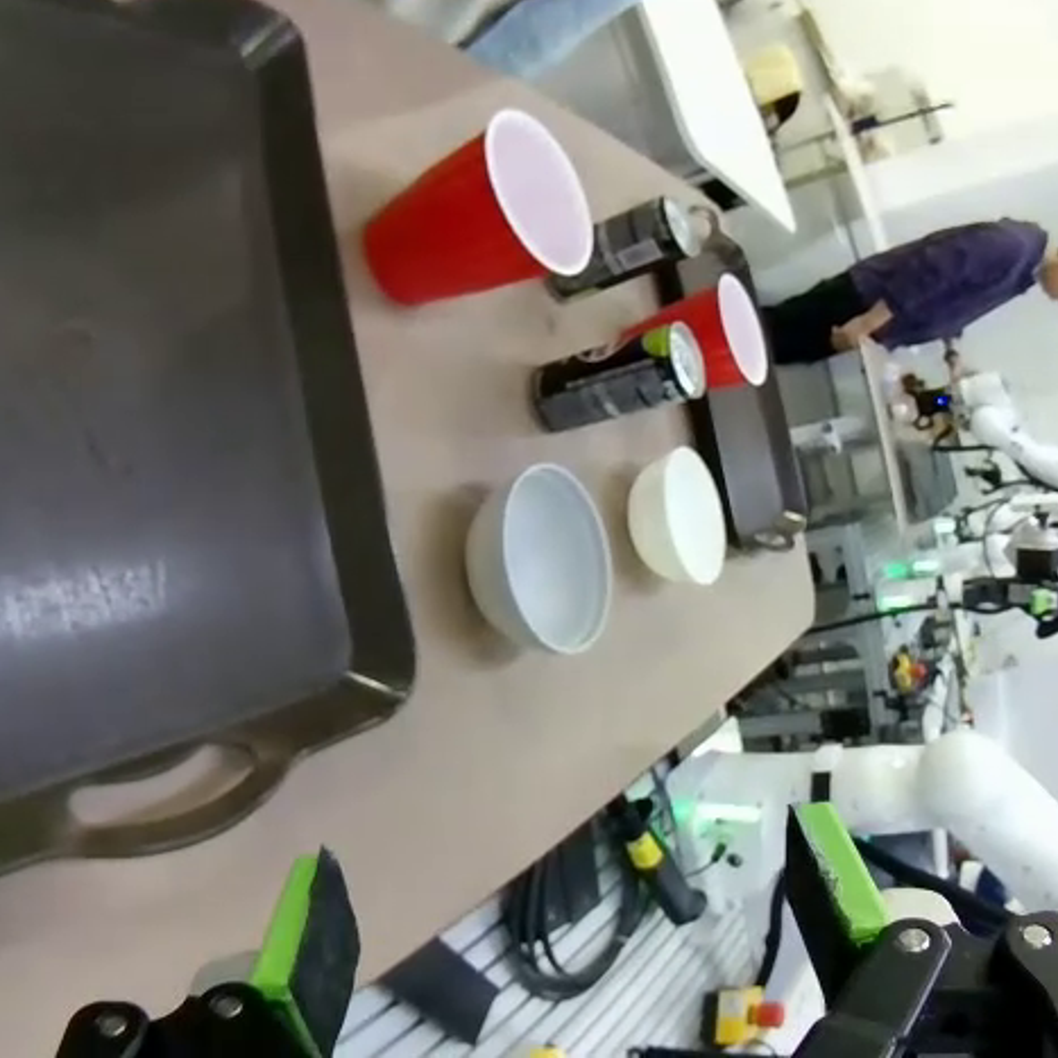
Operator: Tell me how wide the slim dark drink can at (658,368) is. [cm]
Robot: 4.4
Operator: Check which of the bowl at (538,549) and the tray at (105,558) is farther from the camera.
Robot: bowl
Operator: How long is the slim dark drink can at (658,368) physically in cm?
Robot: 11.9
Operator: What distance separates the slim dark drink can at (658,368) from the camera in cm?
Robot: 51.5
